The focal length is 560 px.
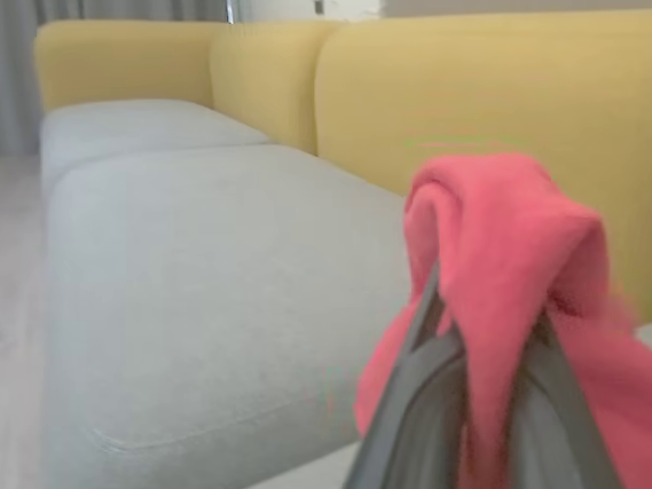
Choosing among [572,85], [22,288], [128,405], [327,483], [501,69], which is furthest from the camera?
[22,288]

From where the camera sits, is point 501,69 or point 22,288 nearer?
point 501,69

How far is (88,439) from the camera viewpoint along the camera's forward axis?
0.521 m

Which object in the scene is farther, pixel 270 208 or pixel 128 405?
pixel 270 208

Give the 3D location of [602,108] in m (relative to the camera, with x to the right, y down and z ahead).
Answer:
(0.341, -0.172, 0.639)

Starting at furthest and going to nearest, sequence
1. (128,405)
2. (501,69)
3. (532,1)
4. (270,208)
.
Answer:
1. (532,1)
2. (270,208)
3. (501,69)
4. (128,405)

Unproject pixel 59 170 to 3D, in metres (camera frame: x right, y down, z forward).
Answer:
(-0.607, -0.178, 1.499)

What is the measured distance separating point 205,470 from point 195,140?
117.8cm

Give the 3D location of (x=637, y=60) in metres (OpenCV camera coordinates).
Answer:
(0.367, -0.223, 0.595)

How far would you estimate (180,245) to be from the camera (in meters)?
0.811

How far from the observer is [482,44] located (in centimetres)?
86.8

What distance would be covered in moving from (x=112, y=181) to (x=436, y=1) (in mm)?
896

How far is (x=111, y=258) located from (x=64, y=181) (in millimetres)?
597

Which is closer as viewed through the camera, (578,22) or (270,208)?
(578,22)

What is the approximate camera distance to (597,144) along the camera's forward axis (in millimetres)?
650

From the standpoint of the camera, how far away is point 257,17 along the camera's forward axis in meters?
2.880

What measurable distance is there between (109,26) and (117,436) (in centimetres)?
237.7

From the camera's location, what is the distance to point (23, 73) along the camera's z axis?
10.316 ft

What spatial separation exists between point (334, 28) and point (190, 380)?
1235 mm

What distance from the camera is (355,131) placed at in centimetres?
132.6

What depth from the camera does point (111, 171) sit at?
1.254 metres

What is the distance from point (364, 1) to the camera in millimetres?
1811

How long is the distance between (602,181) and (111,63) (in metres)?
2.290
